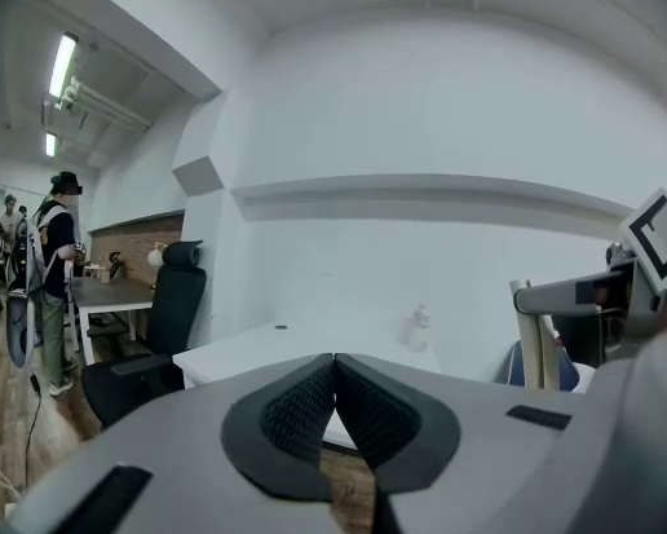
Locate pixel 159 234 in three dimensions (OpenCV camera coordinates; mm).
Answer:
(-1755, -311, 1571)

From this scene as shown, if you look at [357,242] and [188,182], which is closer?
[357,242]

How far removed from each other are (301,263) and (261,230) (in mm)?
331

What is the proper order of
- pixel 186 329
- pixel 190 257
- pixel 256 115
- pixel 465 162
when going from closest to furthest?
1. pixel 465 162
2. pixel 186 329
3. pixel 190 257
4. pixel 256 115

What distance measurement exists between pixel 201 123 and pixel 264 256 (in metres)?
0.96

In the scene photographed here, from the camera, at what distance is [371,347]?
0.79 metres

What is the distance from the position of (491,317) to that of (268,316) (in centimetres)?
113.0

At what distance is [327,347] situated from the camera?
758 millimetres

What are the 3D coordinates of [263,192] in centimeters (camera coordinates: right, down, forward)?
(-39.8, -42.1, 101.8)

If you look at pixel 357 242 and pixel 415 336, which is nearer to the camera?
pixel 415 336

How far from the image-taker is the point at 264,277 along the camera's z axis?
3.549 ft

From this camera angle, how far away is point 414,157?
26.97 inches

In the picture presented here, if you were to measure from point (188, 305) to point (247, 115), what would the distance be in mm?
1192

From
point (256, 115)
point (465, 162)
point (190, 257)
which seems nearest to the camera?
point (465, 162)

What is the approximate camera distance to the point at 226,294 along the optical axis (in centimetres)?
105.8

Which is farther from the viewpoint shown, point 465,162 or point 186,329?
point 186,329

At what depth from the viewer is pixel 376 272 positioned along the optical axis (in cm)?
87.8

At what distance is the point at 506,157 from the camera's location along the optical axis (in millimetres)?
561

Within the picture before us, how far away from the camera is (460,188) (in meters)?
0.72

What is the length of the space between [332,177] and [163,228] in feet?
6.03

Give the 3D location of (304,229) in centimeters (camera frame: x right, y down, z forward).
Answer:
(-15.3, -19.6, 100.0)

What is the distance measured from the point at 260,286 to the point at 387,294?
0.70m

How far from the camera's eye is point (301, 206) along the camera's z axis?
100.5 centimetres
